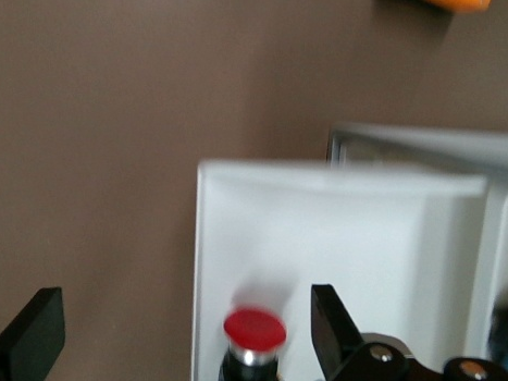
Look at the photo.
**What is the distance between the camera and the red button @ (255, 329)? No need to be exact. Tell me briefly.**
From the viewpoint of this photo, the red button @ (255, 329) is 25 centimetres away.

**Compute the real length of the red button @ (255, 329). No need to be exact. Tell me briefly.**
At its longest, the red button @ (255, 329) measures roughly 4 centimetres.

